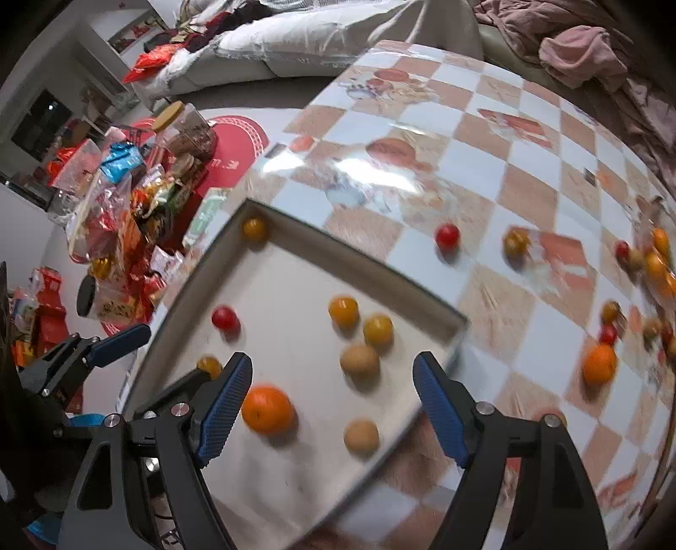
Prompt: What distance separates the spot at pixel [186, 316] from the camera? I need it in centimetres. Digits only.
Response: 22.5

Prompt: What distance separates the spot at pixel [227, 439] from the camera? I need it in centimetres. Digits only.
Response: 18.9

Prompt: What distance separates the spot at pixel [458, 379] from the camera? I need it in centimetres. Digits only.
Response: 16.9

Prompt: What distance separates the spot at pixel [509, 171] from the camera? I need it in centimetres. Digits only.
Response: 20.0

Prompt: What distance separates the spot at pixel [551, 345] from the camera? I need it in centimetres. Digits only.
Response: 15.3

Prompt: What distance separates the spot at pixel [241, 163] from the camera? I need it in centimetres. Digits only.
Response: 56.6

